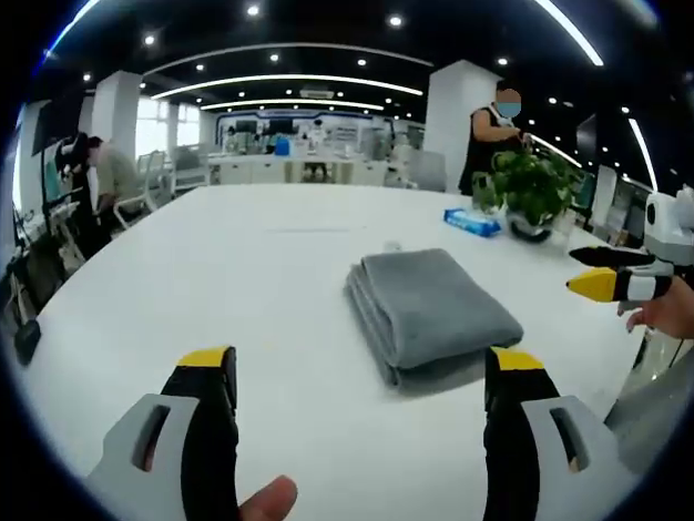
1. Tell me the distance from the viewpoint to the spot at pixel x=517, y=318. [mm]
About 275 mm from the camera.
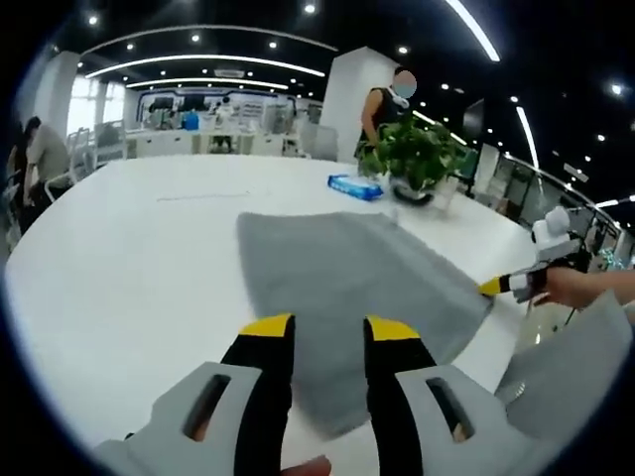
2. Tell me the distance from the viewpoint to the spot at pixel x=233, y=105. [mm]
About 4506 mm from the camera.
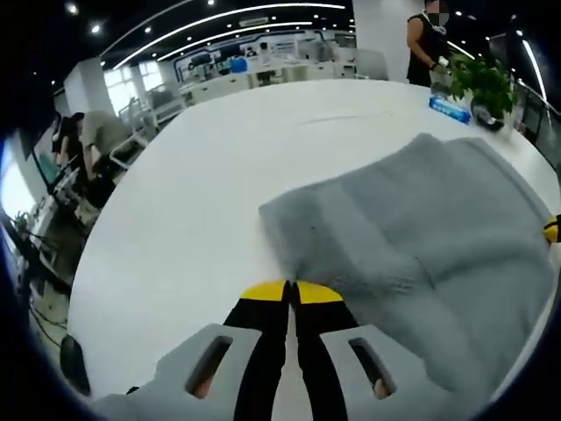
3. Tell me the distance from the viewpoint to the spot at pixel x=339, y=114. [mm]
About 394 mm from the camera.
